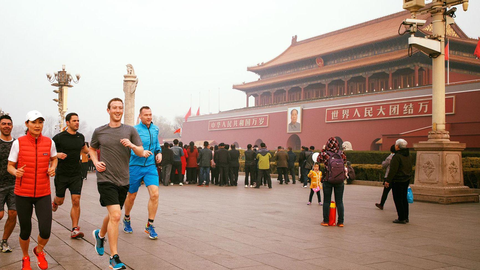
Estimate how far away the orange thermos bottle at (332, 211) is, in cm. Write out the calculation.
Opposite edges: (333, 200), (332, 225)
Actual size ≈ 36.2 cm
Apparent size = √((333 − 332)² + (225 − 200)²) = 25 px
Focal length ≈ 420 px
Depth = focal length × actual size ÷ apparent size = 420 × 36.2 ÷ 25 = 608.2 cm
